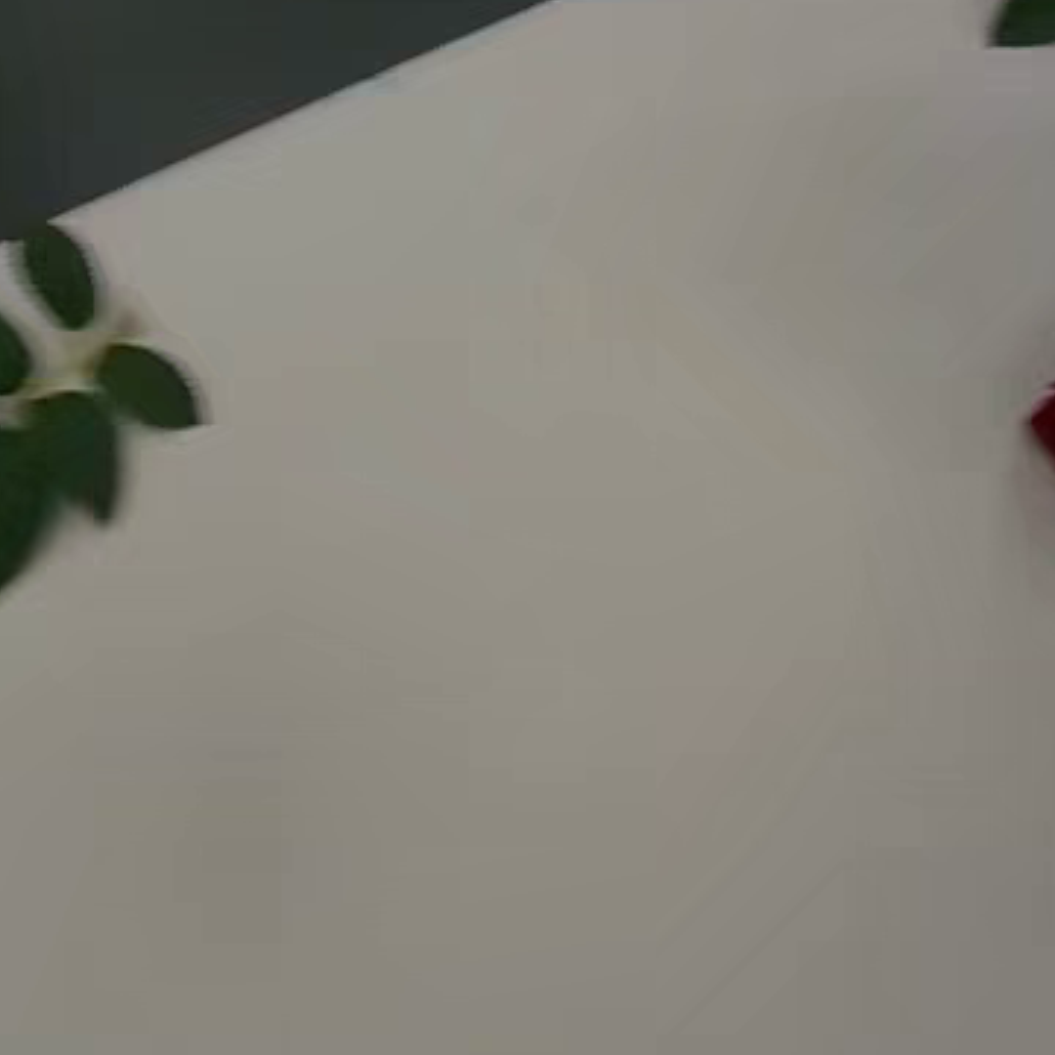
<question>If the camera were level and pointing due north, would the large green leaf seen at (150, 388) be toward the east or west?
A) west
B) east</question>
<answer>A)</answer>
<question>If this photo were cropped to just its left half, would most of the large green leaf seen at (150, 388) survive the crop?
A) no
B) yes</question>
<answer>B)</answer>
